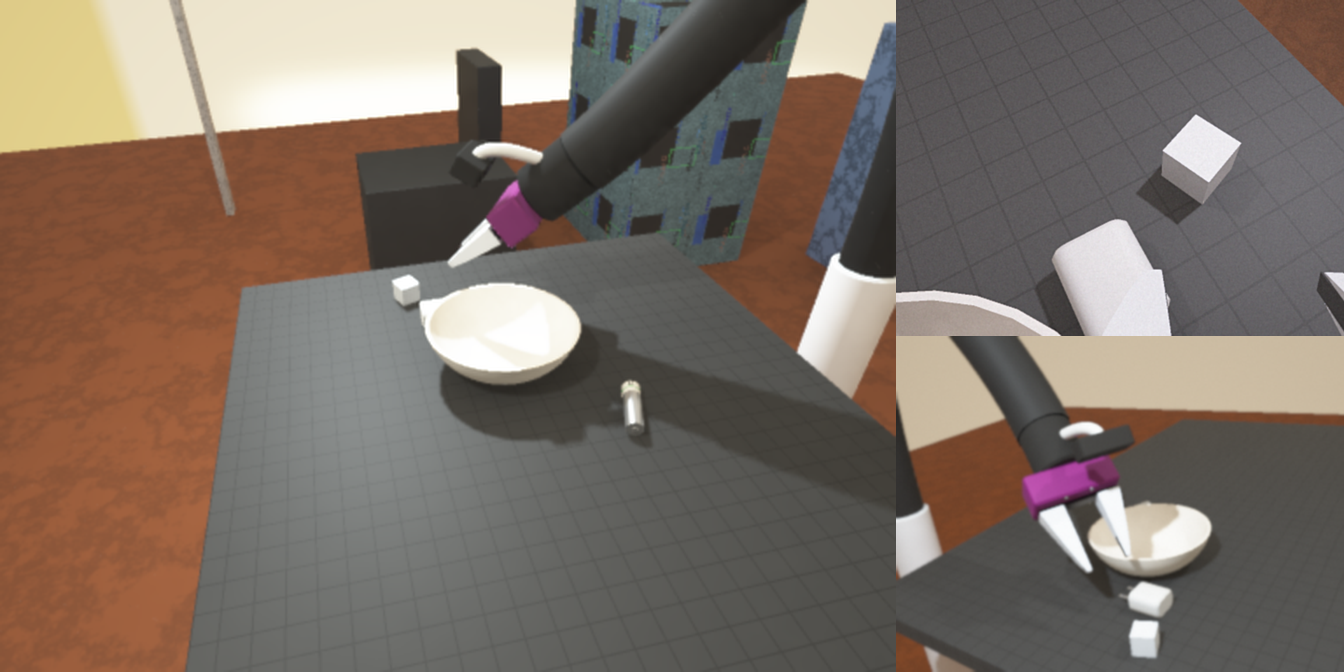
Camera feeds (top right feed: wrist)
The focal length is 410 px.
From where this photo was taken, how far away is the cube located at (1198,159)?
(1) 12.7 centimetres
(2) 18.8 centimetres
2
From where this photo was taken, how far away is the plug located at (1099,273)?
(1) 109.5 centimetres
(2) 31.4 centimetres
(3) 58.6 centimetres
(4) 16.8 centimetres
4
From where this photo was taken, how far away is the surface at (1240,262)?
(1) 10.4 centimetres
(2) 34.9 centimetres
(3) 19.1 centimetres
3
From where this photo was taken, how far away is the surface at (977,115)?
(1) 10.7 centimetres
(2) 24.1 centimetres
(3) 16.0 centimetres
2
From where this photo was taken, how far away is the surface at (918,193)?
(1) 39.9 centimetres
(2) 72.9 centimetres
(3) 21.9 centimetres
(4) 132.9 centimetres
3
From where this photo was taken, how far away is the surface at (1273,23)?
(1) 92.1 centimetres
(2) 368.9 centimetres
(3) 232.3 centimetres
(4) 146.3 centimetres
4
